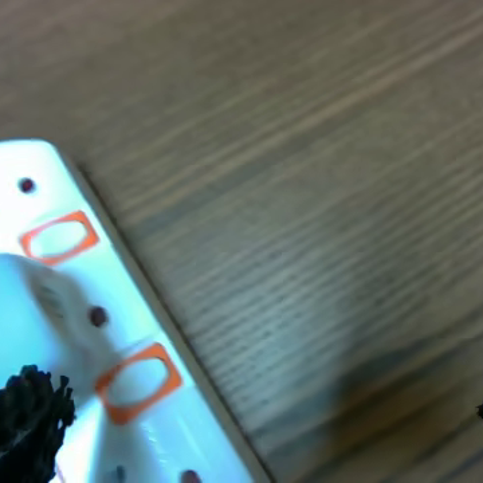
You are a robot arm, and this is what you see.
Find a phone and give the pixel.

I'd need a view that shows the phone, and this one doesn't.

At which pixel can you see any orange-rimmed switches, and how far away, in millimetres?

(133, 380), 128 millimetres

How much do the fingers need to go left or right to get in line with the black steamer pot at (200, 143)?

This photo doesn't show any black steamer pot.

